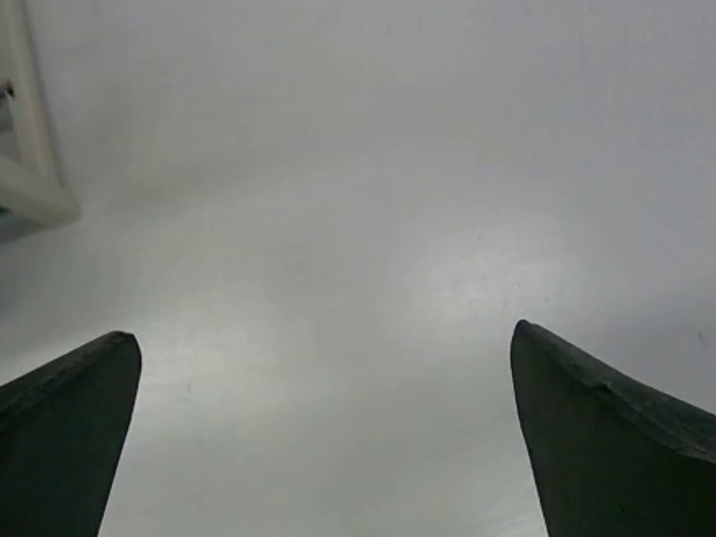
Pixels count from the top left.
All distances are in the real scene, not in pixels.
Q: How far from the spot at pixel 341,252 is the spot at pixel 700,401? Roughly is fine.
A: 18 cm
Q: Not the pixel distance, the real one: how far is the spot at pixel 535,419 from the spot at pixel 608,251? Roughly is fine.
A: 21 cm
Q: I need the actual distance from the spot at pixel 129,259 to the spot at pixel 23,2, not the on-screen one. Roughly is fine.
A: 16 cm
